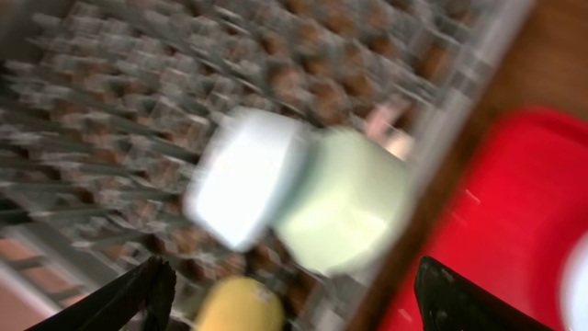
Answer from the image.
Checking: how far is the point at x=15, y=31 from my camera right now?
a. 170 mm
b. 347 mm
b
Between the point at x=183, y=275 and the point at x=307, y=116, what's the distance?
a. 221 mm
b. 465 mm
a
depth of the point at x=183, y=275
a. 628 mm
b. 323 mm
b
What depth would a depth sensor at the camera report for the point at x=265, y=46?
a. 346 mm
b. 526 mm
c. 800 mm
a
